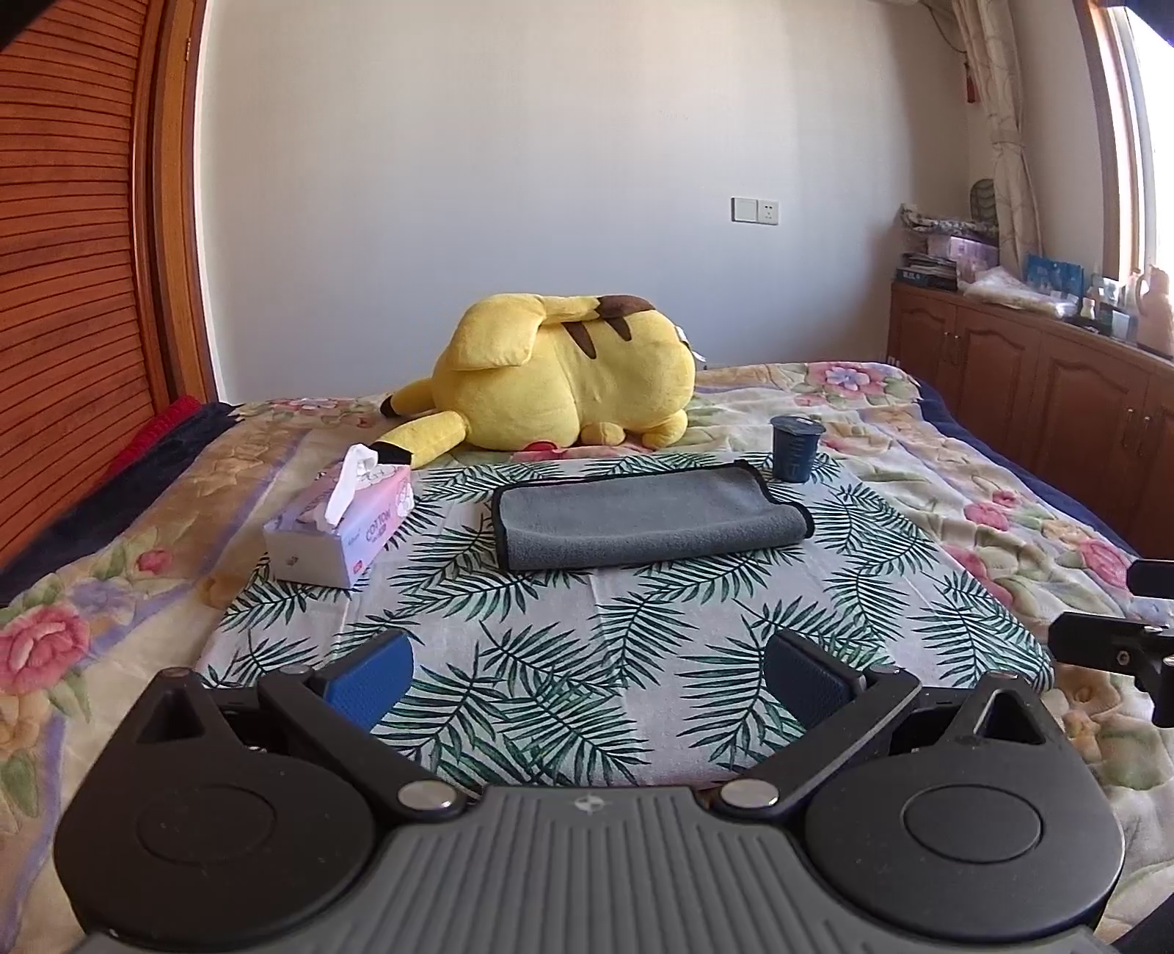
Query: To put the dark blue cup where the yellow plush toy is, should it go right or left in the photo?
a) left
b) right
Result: a
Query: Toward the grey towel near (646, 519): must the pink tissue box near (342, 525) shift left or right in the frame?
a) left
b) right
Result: b
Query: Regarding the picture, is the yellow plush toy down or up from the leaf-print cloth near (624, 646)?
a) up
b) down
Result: a
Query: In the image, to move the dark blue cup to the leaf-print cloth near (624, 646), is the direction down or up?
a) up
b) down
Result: b
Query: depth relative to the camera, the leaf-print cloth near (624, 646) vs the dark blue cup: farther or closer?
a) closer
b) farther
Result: a
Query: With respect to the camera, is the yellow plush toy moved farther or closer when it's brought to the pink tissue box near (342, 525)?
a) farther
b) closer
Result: b
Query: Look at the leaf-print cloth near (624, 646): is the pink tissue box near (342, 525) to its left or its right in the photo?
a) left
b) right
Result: a
